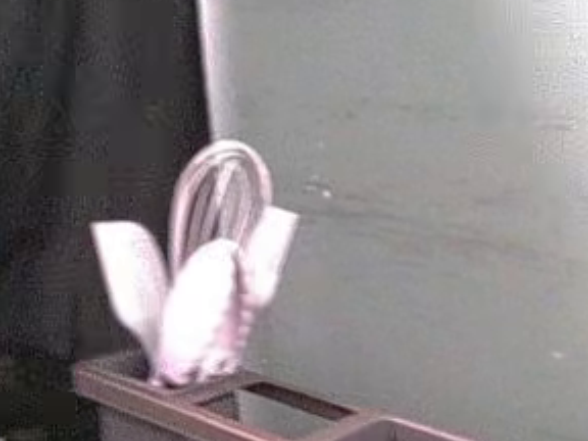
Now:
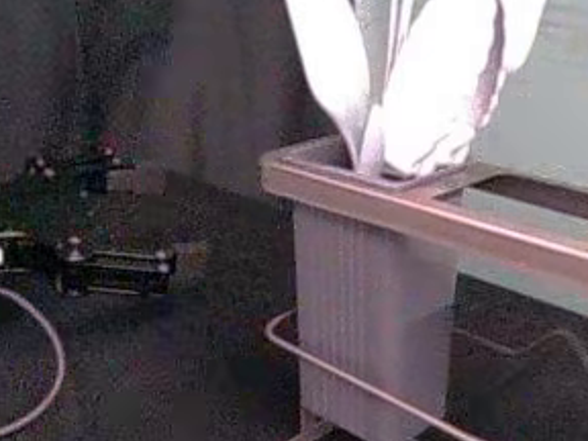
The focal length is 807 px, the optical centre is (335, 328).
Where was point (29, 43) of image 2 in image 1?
out of view
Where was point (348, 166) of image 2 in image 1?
[143, 374]
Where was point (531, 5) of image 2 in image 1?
[269, 262]
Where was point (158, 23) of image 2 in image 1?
[39, 220]
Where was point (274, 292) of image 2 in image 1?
out of view
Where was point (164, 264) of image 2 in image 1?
out of view
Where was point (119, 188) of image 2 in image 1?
out of view
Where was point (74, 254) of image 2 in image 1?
out of view
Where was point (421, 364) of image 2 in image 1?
out of view
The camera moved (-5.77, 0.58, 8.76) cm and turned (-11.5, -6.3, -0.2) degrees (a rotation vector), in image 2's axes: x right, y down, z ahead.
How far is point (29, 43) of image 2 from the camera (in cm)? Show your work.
Same point in image 1: out of view, so can't triangulate
Estimated depth ≈ 77.7 cm
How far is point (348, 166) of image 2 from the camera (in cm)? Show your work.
Same point in image 1: (143, 374)
Lens distortion: small
With the camera's turn undone = (143, 374) rotated by (11.5, 6.3, 0.2) degrees = (234, 211)
Disparity in x = 234 - 348 = -114 px
Pixels from centre = 234 - 335 = -101 px
Depth = (focal length × move right - pixels from centre × move ahead) / disparity = (807 × (-5.77) - (-101) × 8.76) / (-114) = (-4656.39 - (-884.76)) / (-114) = -3771.63 / (-114) = 33.1 cm
